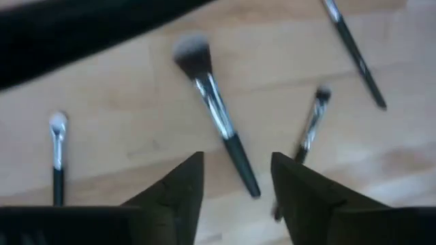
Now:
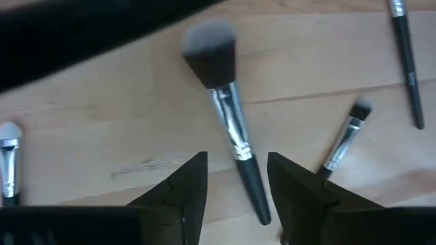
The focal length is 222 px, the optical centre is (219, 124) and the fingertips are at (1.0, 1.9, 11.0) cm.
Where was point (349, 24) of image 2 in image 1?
[299, 30]
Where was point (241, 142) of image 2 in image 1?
[224, 124]
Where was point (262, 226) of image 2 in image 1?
[254, 202]
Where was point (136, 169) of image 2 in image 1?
[146, 148]
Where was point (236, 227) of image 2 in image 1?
[230, 203]
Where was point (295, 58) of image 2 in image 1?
[258, 56]
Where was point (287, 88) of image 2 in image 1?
[258, 80]
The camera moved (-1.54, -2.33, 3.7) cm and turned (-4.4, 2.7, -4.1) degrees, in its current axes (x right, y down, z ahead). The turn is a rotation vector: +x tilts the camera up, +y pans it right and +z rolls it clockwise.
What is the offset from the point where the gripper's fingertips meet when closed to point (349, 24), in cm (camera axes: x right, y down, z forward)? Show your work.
In image 1: (299, 30)
Lens distortion: small
With the camera's turn undone = (299, 30) rotated by (4.4, -2.7, 4.1) degrees = (297, 17)
Disparity in x = 297 - 349 = -52 px
Pixels from centre = 297 - 219 = 78 px
Depth = (focal length × move right - pixels from centre × move ahead) / disparity = (222 × (-1.54) - 78 × 3.7) / (-52) = (-341.88 - 288.6) / (-52) = -630.48 / (-52) = 12.1 cm
Right of the camera = (x - centre x) × depth / focal length = (349 - 219) × 12.1 / 222 = 7.1 cm
Down from the camera = (y - centre y) × depth / focal length = (24 - 124) × 12.1 / 222 = -5.5 cm
Offset = (right, down, depth) - fingertips = (7.1, -5.5, 12.1) - (1.0, 1.9, 11.0) = (6.1, -7.4, 1.1) cm
Between the fingers? no
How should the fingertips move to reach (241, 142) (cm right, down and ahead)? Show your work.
In image 1: (224, 124)
Lens distortion: small
With the camera's turn undone = (224, 124) rotated by (4.4, -2.7, 4.1) degrees = (214, 107)
Disparity in y = 107 - 142 = -35 px
Pixels from centre = 107 - 124 = -17 px
Depth = (focal length × move down - pixels from centre × move ahead) / disparity = (222 × (-2.33) - (-17) × 3.7) / (-35) = (-517.26 - (-62.9)) / (-35) = -454.36 / (-35) = 13.0 cm
Right of the camera = (x - centre x) × depth / focal length = (241 - 219) × 13.0 / 222 = 1.3 cm
Down from the camera = (y - centre y) × depth / focal length = (142 - 124) × 13.0 / 222 = 1.1 cm
Offset = (right, down, depth) - fingertips = (1.3, 1.1, 13.0) - (1.0, 1.9, 11.0) = (0.3, -0.8, 2.0) cm
Between the fingers? no
